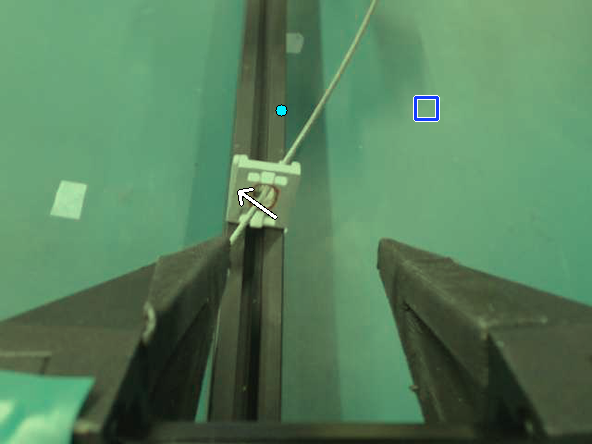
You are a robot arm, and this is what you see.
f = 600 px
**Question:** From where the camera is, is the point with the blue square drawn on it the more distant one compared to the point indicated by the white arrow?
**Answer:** Yes

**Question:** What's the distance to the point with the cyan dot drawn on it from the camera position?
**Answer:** 238 mm

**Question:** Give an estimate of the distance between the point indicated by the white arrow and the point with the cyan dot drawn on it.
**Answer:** 65 mm

